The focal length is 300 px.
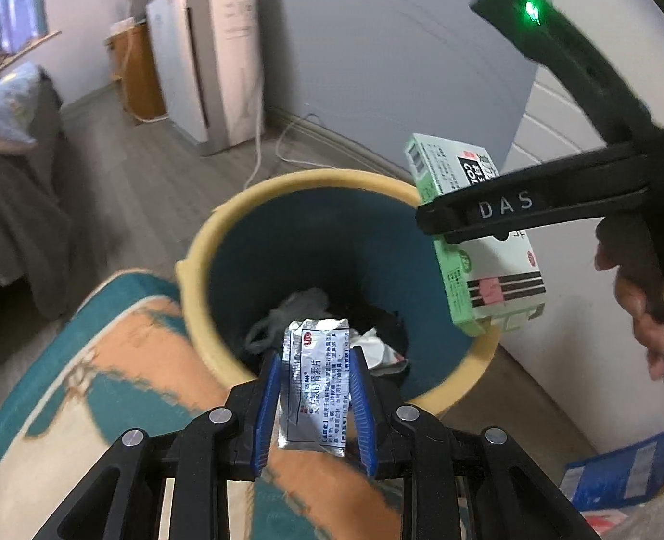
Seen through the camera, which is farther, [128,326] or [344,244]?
[344,244]

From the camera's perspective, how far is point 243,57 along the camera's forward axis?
2.218 ft

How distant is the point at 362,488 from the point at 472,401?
0.34 m

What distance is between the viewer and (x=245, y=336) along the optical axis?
0.32 m

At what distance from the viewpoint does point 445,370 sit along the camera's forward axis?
0.21 meters

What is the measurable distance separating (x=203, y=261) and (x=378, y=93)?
58.6cm

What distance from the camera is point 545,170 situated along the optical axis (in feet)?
0.24

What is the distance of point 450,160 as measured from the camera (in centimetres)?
18.1

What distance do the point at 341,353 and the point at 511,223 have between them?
8.7cm

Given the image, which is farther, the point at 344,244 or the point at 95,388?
the point at 344,244

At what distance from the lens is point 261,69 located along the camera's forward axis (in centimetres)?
74.4

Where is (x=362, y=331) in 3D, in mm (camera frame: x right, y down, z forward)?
(42, 85, 404)

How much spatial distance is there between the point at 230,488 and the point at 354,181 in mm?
301

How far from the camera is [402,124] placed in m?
0.60

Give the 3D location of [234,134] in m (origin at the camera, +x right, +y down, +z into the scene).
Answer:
(-0.307, -0.438, 0.843)

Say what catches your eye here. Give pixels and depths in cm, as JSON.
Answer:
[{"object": "bin", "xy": [220, 237], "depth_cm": 24.5}, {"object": "foil sachet", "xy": [313, 386], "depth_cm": 11.7}]

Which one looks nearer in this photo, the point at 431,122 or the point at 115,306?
the point at 115,306

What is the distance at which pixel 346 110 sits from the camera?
69.5cm
